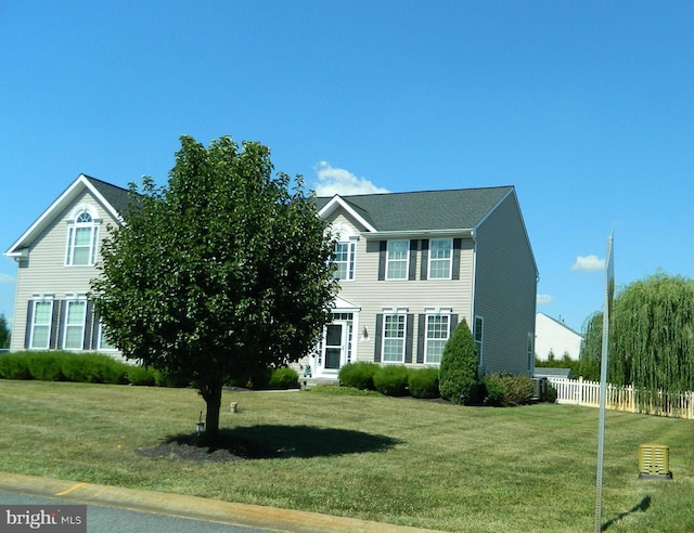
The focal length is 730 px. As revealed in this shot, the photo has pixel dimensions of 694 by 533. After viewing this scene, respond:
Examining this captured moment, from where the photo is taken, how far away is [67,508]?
8328mm

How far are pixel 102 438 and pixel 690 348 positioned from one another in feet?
73.2

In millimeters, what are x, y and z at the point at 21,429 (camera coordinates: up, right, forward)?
(-3051, -6092, 13727)

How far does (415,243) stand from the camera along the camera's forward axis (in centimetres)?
2789

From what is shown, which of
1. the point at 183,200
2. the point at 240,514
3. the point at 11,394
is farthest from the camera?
the point at 11,394

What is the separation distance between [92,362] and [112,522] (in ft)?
67.6

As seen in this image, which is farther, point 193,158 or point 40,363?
point 40,363

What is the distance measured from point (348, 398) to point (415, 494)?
1347cm

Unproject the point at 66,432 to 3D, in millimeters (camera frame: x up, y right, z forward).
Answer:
(-3078, -5184, 13578)

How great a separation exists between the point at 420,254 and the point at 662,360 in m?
9.99

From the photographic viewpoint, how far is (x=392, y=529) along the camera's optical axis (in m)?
7.68

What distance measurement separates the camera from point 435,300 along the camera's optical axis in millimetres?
27297

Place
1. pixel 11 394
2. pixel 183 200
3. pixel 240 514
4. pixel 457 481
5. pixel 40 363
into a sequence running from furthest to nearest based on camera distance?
pixel 40 363 → pixel 11 394 → pixel 183 200 → pixel 457 481 → pixel 240 514

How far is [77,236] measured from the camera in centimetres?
3094

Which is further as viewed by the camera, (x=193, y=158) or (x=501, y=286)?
(x=501, y=286)

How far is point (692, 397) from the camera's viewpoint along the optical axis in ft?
89.3

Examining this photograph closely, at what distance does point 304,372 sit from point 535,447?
49.4 ft

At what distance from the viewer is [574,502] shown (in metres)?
9.45

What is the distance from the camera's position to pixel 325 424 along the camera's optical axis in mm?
16484

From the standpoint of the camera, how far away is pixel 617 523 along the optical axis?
8.32m

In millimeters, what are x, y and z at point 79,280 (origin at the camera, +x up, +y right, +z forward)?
(-563, -11109, 30516)

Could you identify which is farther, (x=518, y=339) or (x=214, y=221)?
(x=518, y=339)

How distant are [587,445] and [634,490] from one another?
5.33 m
